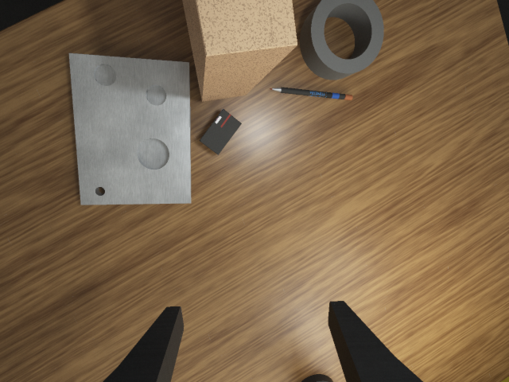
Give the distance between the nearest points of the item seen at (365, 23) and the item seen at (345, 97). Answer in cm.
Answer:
roughly 2.1 cm
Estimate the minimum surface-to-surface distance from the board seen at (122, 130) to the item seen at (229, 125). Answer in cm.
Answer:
roughly 1.3 cm
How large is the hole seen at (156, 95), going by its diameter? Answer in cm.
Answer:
roughly 2.9 cm
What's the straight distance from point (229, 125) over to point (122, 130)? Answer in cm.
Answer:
roughly 15.4 cm
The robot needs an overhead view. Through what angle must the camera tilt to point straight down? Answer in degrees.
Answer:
roughly 15 deg
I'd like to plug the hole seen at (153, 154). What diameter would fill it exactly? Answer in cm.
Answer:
roughly 4.6 cm
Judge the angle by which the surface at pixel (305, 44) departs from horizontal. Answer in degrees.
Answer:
roughly 90 deg
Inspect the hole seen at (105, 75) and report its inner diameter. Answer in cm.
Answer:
roughly 2.9 cm
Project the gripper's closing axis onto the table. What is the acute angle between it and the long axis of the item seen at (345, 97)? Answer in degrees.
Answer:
roughly 6 deg
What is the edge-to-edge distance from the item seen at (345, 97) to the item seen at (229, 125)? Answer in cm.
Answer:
roughly 7.3 cm
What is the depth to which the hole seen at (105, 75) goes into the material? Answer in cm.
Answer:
roughly 0.6 cm
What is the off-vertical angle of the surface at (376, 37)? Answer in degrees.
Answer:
roughly 90 deg
